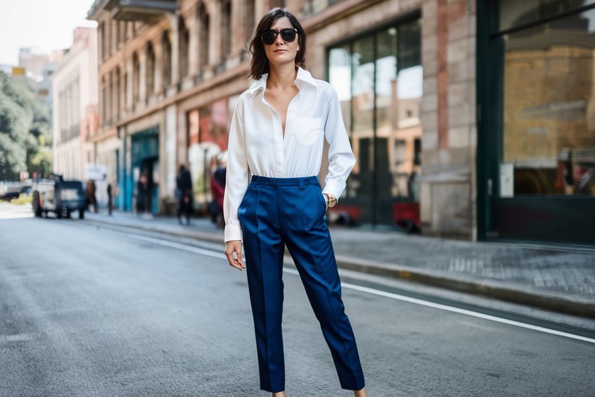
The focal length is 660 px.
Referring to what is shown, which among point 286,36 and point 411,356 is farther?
point 411,356

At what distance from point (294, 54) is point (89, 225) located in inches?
827

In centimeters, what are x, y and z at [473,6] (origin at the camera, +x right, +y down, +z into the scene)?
(336, -367, 1267)

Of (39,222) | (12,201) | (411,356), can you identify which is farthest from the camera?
(12,201)

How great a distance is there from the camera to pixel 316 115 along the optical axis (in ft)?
10.6

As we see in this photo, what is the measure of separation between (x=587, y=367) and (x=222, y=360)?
2470 millimetres

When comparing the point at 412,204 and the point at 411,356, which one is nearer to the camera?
the point at 411,356

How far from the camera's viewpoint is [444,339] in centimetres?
522

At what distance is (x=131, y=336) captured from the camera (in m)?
5.34

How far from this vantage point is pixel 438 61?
1343 centimetres

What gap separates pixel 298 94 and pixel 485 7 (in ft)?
34.6

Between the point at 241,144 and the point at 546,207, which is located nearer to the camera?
the point at 241,144

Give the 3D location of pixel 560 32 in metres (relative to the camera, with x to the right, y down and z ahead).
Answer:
(4.44, -2.81, 11.21)

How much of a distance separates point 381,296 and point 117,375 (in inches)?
150

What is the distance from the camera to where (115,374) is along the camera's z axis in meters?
4.23

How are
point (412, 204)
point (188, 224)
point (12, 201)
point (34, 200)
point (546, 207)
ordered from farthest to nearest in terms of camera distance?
point (12, 201) → point (34, 200) → point (188, 224) → point (412, 204) → point (546, 207)

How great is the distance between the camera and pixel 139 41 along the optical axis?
33818 mm

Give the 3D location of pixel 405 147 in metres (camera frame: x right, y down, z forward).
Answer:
(2.44, -1.15, 14.87)

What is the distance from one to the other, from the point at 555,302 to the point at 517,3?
291 inches

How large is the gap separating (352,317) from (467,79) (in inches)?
310

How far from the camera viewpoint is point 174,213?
91.2 feet

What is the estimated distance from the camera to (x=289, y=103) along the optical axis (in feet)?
10.5

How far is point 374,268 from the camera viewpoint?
9.35 m
